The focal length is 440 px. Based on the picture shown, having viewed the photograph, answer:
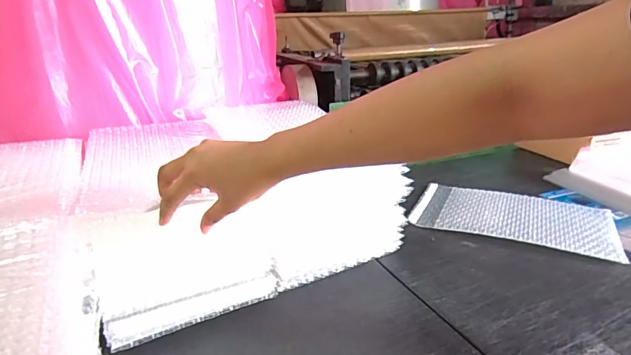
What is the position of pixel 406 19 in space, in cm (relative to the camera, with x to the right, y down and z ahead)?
(38.9, -67.9, 187.9)

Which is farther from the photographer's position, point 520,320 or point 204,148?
point 520,320

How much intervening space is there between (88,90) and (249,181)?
400mm

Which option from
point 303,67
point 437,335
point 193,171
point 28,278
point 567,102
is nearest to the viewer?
point 567,102

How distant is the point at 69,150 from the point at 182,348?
0.330 meters

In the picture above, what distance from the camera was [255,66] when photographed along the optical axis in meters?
0.854

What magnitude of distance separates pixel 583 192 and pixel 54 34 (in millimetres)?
918

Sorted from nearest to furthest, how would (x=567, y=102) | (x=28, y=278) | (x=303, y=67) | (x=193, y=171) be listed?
1. (x=567, y=102)
2. (x=28, y=278)
3. (x=193, y=171)
4. (x=303, y=67)

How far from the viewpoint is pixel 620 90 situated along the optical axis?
251 mm

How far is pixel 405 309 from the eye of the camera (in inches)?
19.71

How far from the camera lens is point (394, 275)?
0.566m

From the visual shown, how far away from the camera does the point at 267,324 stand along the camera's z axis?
0.483 metres

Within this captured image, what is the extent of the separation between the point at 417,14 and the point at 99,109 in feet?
5.094

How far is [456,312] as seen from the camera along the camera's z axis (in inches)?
19.42

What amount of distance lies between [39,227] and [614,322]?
586 mm

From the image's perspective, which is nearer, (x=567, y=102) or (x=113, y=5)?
(x=567, y=102)

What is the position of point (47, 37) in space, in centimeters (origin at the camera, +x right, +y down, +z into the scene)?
(-37.7, -19.6, 61.8)

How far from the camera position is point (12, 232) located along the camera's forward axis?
368mm

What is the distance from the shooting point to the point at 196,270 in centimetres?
48.7

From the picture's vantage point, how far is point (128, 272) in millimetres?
454

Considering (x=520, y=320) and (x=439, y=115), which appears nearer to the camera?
(x=439, y=115)

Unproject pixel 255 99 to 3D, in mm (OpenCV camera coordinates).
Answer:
(-122, -158, 887)

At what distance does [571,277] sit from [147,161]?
1.894 feet
